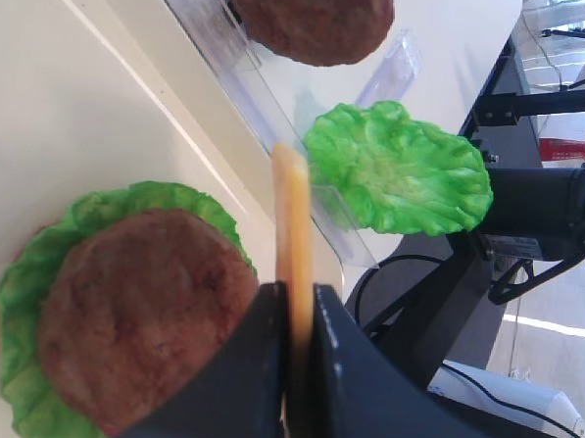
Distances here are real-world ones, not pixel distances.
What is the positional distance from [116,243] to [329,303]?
10.2 centimetres

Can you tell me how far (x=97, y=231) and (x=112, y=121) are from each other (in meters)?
0.05

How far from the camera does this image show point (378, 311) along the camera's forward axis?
569 mm

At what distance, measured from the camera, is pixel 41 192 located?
0.641 feet

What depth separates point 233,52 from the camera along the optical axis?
253 mm

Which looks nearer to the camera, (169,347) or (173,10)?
(169,347)

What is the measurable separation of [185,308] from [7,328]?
63mm

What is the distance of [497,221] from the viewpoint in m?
0.46

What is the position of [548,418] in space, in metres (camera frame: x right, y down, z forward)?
(0.272, 0.212, 0.526)

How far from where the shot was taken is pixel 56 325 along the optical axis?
16.6cm

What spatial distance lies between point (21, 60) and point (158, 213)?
7.9cm

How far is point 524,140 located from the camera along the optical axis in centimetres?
211.4

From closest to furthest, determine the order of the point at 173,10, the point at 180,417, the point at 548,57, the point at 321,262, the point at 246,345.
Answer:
the point at 180,417 → the point at 246,345 → the point at 173,10 → the point at 321,262 → the point at 548,57

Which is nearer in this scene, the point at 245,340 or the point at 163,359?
the point at 245,340

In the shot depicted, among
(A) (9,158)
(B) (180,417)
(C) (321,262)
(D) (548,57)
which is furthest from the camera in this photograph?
(D) (548,57)

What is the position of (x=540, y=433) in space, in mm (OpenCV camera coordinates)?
(228, 197, 456)

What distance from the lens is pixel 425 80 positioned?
0.40 metres

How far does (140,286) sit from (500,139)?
196.2 cm

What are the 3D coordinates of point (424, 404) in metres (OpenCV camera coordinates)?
(0.019, 0.026, 0.070)

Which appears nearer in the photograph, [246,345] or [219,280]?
[246,345]

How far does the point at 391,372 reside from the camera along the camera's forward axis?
8.0 centimetres

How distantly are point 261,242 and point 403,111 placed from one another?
0.11m

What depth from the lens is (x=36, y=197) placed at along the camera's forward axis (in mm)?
194
